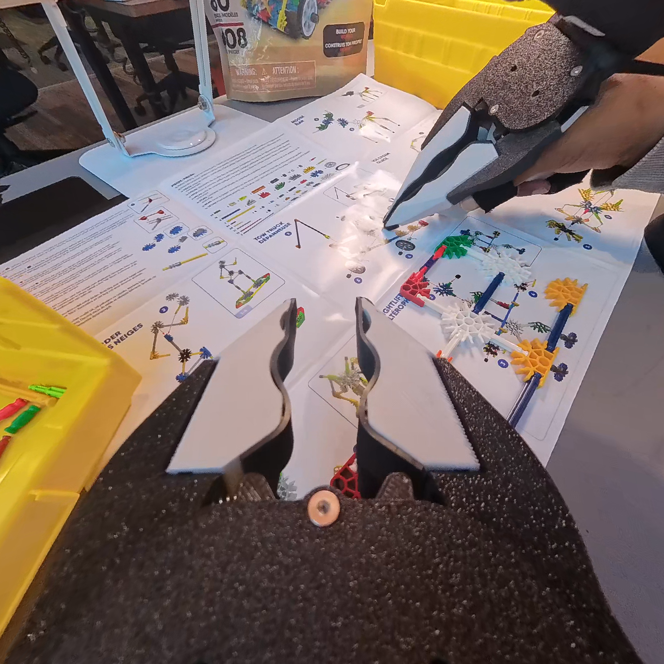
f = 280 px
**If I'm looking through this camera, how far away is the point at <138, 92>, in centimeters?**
about 223.7 centimeters

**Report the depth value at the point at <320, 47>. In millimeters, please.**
about 411 millimeters

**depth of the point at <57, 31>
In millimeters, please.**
about 241 millimeters

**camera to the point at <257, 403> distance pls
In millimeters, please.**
about 78 millimeters

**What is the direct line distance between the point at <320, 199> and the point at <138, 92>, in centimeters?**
about 304.5 centimeters

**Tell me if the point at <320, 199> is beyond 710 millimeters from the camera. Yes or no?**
no

